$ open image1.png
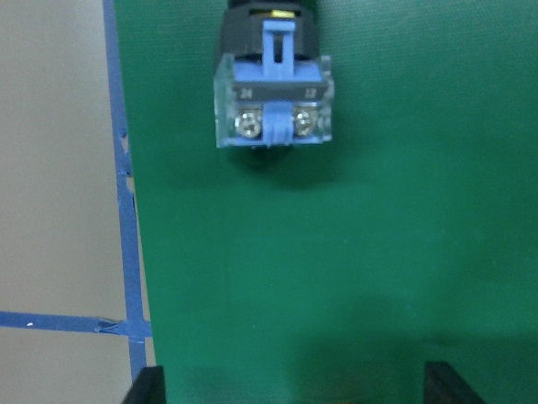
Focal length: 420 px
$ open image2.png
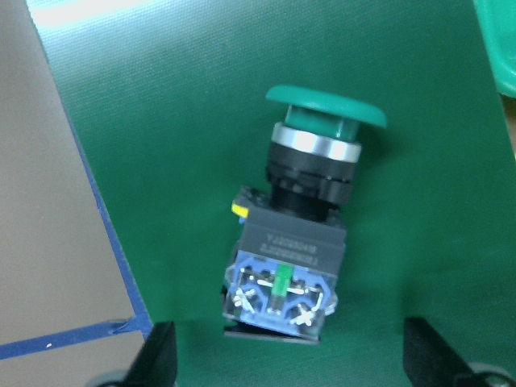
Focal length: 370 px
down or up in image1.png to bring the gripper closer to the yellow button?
up
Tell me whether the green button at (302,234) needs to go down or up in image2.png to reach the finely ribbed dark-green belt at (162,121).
up
